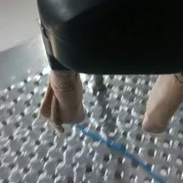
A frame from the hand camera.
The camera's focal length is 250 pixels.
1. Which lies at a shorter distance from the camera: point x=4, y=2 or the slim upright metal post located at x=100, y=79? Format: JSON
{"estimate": "slim upright metal post located at x=100, y=79"}
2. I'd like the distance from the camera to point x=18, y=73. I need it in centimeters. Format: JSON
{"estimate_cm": 31.4}
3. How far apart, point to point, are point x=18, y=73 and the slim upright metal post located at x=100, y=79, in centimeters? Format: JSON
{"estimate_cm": 10.2}
